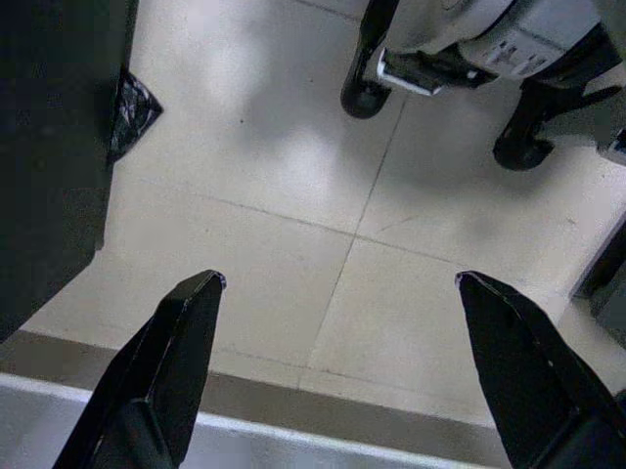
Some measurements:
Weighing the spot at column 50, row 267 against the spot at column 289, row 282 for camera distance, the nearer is the spot at column 50, row 267.
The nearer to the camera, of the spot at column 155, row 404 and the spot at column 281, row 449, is the spot at column 155, row 404.
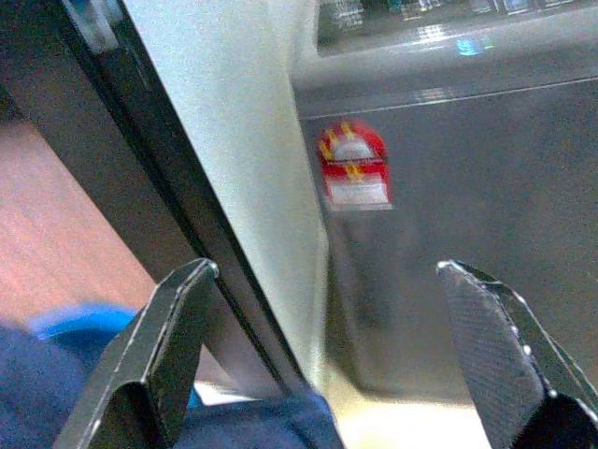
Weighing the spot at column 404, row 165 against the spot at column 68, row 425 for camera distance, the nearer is the spot at column 68, row 425.
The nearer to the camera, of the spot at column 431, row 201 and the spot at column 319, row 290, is the spot at column 431, row 201.
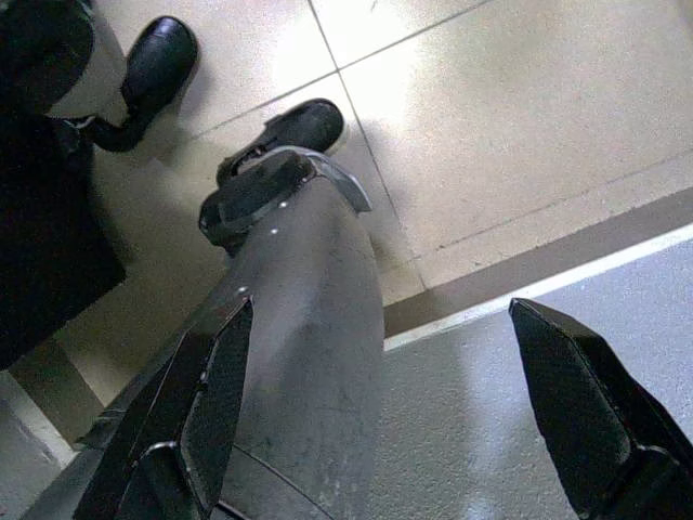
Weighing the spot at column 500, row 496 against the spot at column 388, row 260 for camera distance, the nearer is the spot at column 500, row 496.
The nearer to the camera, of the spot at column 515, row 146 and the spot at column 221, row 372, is the spot at column 221, row 372.
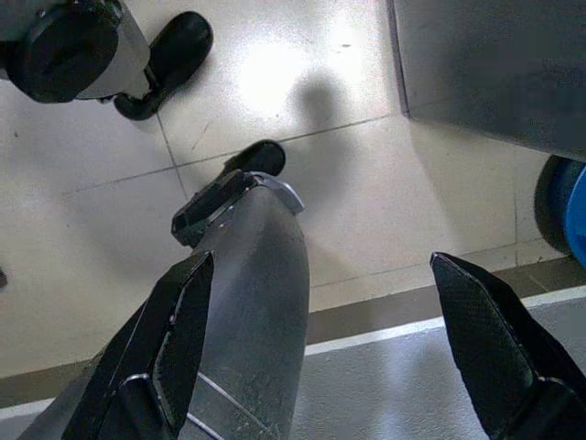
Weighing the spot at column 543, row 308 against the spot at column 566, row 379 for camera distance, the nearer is the spot at column 566, row 379.
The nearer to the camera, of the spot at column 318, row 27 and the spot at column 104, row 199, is the spot at column 318, row 27.
